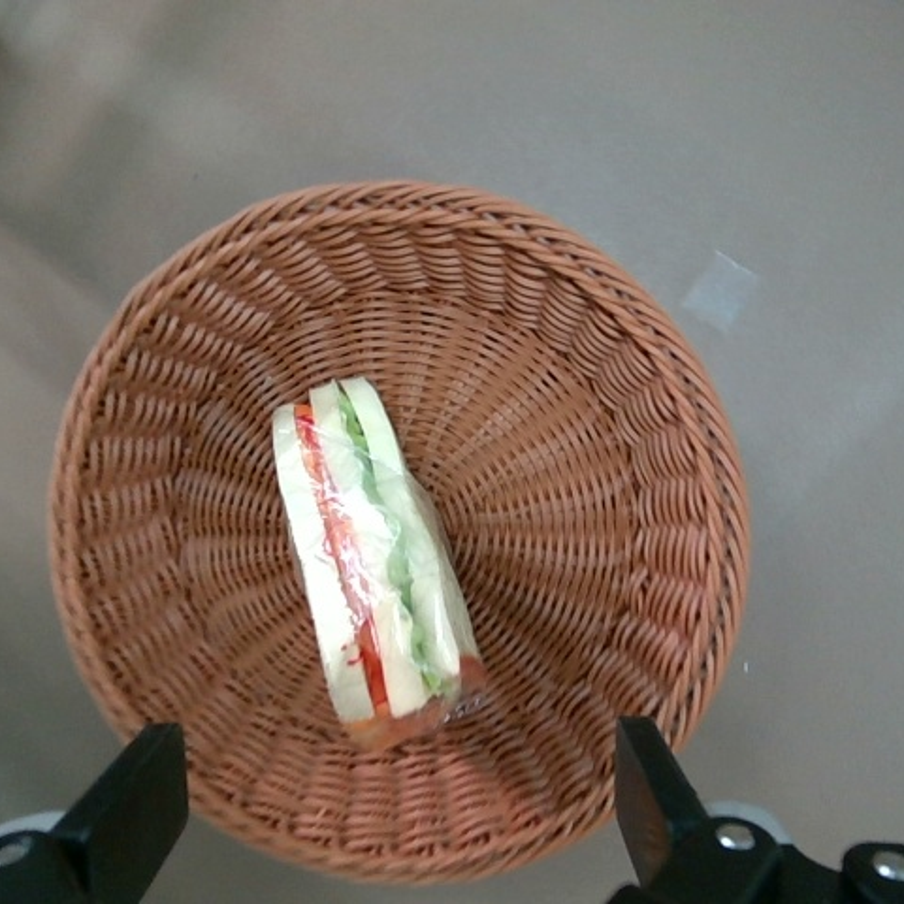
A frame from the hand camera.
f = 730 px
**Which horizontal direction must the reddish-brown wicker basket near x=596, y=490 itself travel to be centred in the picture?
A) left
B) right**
A) left

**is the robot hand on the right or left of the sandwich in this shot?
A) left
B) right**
B) right

